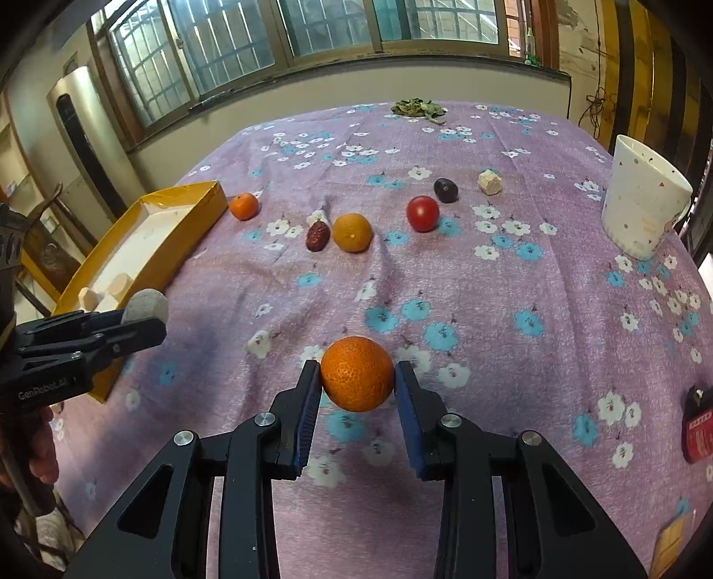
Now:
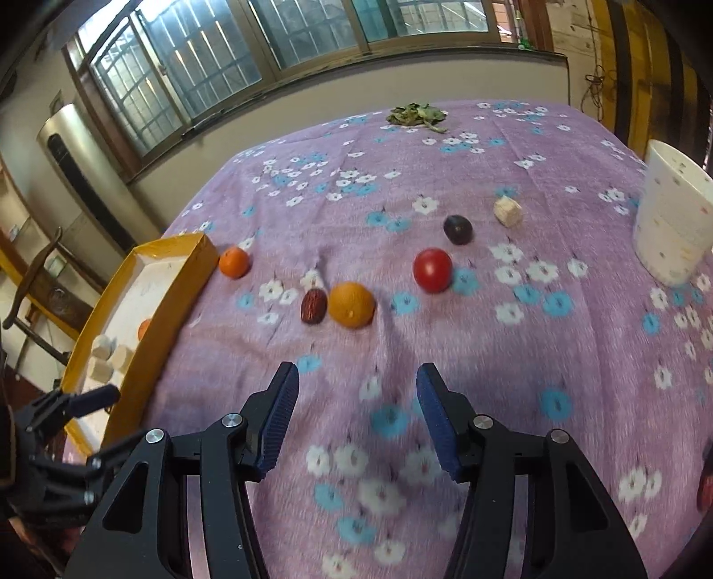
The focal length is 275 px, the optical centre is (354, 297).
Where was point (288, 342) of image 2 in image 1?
[291, 263]
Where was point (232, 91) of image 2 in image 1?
[244, 72]
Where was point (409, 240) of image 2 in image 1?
[403, 196]
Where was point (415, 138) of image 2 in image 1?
[416, 126]
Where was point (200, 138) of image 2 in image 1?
[206, 115]
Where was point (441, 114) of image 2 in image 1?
[441, 110]
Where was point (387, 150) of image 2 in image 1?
[389, 133]
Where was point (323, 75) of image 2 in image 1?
[334, 67]
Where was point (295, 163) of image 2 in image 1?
[303, 137]
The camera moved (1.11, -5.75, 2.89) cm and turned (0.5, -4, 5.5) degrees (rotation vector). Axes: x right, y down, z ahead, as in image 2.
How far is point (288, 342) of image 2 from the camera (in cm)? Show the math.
Same point in image 1: (291, 263)
Lens distortion: small
Corrected for the turn = (291, 263) rotated by (-0.5, 4, -5.5) degrees = (308, 271)
Disparity in y = 271 - 342 = -71 px
Pixels from centre = 271 - 297 = -26 px
Depth = (focal length × move down - pixels from centre × move ahead) / disparity = (275 × (-5.75) - (-26) × 2.89) / (-71) = (-1581.25 - (-75.14)) / (-71) = -1506.11 / (-71) = 21.2 cm
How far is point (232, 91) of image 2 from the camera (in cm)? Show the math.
Same point in image 1: (244, 72)
Lens distortion: too large to triangulate
Depth by eye ≈ 114.8 cm
